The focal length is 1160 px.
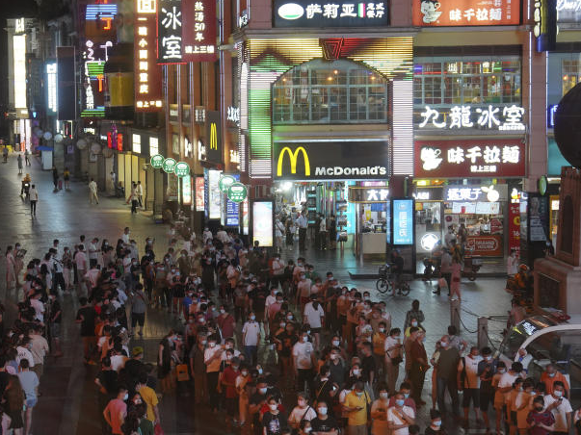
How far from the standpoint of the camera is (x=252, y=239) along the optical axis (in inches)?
1595

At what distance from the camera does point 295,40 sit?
39.6 metres

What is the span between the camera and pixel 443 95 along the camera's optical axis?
133 ft

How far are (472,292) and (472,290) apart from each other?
0.42m

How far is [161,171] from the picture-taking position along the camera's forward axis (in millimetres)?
60579

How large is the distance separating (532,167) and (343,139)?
22.1 ft

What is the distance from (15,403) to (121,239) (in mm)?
19811

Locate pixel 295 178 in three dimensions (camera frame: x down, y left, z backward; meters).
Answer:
(-1.35, -0.16, -40.13)

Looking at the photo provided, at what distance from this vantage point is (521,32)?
40.3 m

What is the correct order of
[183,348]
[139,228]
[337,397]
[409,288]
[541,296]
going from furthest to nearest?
[139,228]
[409,288]
[541,296]
[183,348]
[337,397]

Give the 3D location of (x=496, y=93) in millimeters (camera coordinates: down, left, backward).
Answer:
(-4318, -7184, -40638)

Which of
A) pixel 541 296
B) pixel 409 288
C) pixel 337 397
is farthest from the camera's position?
pixel 409 288

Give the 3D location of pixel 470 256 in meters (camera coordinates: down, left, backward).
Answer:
(1.41, -6.53, -42.20)

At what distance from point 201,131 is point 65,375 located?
27.7 metres

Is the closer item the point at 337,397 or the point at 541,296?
the point at 337,397

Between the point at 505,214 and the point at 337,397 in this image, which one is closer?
the point at 337,397

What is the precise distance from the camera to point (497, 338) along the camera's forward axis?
92.2 ft

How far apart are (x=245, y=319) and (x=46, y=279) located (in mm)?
5763

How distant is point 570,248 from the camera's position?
27.8 meters

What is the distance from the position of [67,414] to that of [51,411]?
0.41m

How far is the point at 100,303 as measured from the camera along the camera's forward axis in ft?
83.7

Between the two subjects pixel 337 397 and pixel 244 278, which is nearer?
pixel 337 397

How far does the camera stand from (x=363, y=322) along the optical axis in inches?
907
